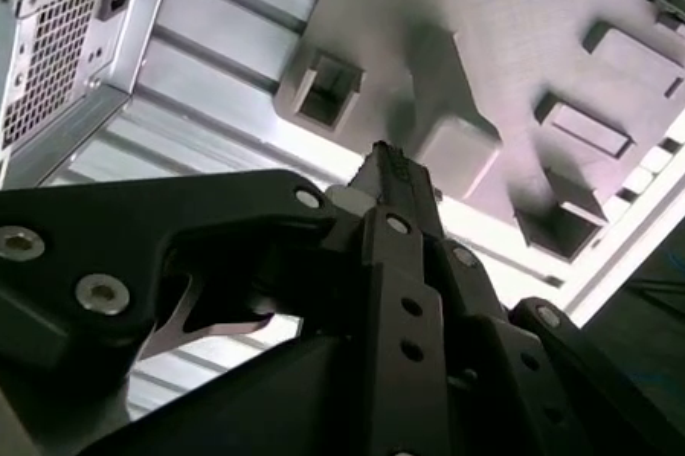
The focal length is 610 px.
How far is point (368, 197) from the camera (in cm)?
13.9
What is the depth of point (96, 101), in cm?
33.4
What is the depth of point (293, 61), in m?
0.350
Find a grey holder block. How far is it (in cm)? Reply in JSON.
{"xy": [612, 46], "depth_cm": 32.4}
